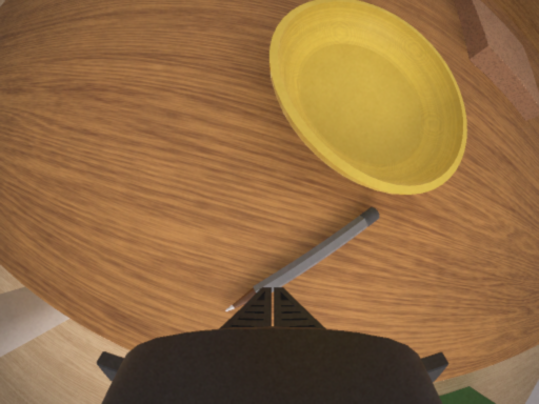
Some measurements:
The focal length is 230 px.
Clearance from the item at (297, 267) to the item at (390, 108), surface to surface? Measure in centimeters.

1.8

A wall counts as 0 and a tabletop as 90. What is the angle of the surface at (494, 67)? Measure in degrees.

0

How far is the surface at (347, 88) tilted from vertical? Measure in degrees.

90

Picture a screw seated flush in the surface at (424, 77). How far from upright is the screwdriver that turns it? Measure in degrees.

52

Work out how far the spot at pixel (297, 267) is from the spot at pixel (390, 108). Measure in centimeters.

13.4

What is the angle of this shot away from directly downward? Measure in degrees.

7

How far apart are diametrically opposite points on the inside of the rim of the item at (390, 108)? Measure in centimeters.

14.3

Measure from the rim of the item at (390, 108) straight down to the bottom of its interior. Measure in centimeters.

3.2

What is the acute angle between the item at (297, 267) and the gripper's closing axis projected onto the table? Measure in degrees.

32

